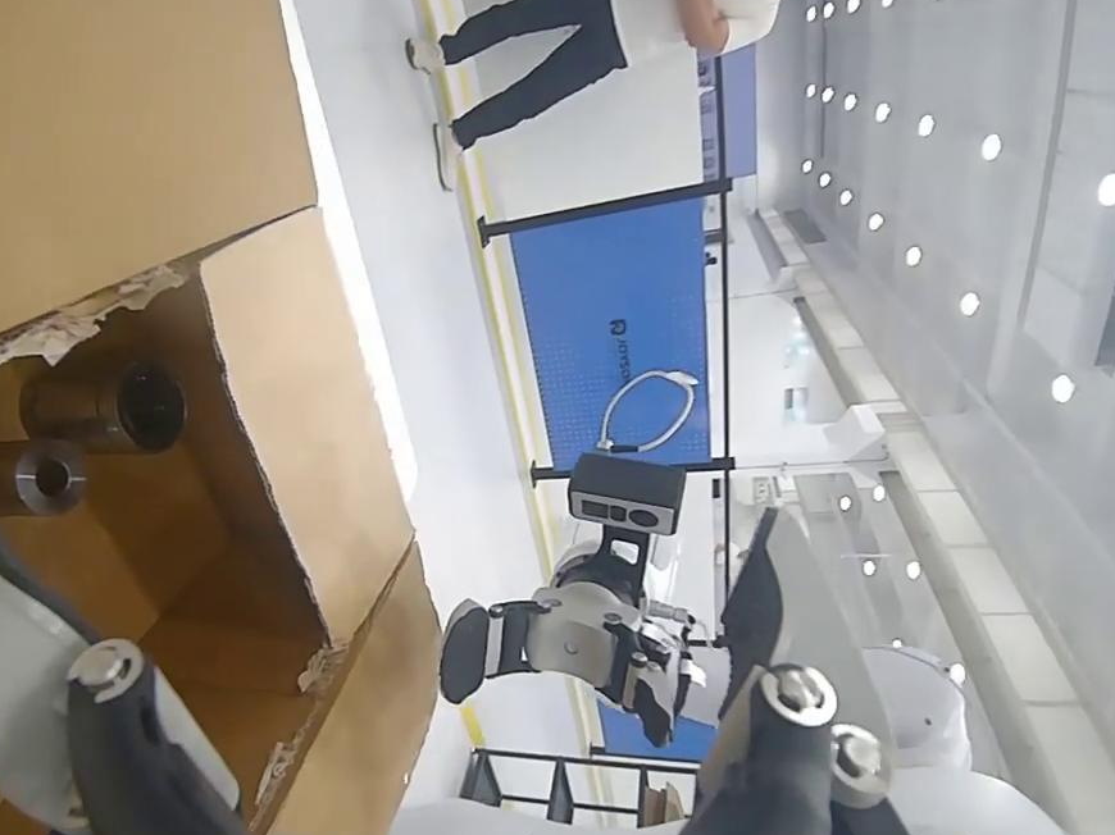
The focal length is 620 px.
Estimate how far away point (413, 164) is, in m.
2.351
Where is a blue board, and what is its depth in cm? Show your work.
Position in the image: (613, 301)
Edges: (529, 339), (705, 330)
Span in the image = √((705 - 529)² + (339 - 330)²) = 176 px
Physical span ≈ 86.4 cm
Depth = focal length × physical span / span in the image = 620 × 86.4 / 176 = 304.4 cm
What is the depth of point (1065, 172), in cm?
335.7
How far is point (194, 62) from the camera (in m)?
0.226
